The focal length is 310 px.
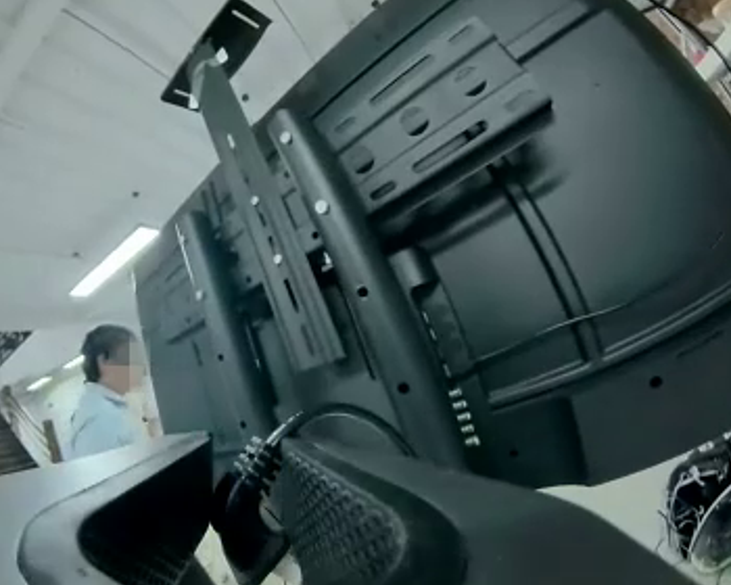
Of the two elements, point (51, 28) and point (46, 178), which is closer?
point (51, 28)

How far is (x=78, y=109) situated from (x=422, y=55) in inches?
74.48

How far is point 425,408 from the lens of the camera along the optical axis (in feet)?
0.921

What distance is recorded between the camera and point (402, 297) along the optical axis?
30.2 cm

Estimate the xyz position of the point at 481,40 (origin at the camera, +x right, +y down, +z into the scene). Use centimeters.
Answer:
(13.3, -24.2, 27.7)

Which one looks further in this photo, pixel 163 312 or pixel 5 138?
pixel 5 138

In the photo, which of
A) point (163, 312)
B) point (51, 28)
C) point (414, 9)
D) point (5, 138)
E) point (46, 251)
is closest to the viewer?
point (414, 9)

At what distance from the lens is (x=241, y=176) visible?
15.95 inches

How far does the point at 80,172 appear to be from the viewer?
4.633 ft

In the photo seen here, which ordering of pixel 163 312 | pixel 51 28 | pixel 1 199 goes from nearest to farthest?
pixel 163 312 → pixel 51 28 → pixel 1 199

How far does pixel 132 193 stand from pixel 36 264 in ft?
4.095

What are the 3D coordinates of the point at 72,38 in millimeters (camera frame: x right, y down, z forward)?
(-1197, -1189, 746)

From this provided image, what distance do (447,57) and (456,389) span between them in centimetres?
35.4

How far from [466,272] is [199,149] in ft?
7.416

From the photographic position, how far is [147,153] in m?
1.668

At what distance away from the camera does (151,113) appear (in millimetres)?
1418

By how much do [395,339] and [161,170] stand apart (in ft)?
7.851

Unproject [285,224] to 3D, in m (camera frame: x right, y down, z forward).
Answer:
(-0.097, -0.086, 0.381)

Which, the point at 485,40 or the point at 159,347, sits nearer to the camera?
the point at 485,40

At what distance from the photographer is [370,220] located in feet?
1.143

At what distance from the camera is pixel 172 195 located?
2.206 m

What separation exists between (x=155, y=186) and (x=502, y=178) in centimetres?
250.2

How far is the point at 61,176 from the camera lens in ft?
4.354
